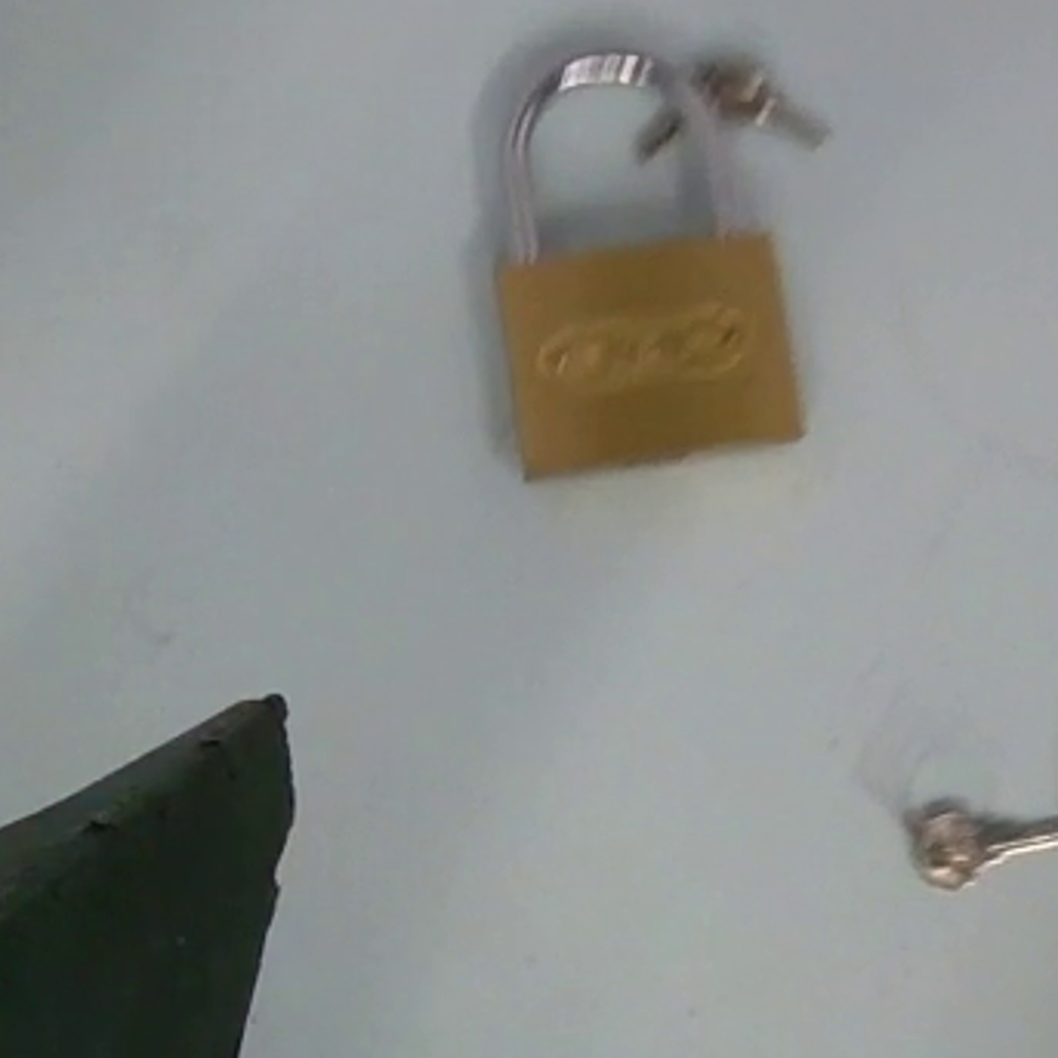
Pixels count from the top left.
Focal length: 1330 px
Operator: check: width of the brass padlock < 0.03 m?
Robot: No.
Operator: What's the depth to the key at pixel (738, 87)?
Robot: 0.328 m.
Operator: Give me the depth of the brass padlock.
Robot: 0.304 m.
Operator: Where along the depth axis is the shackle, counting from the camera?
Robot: 0.326 m.
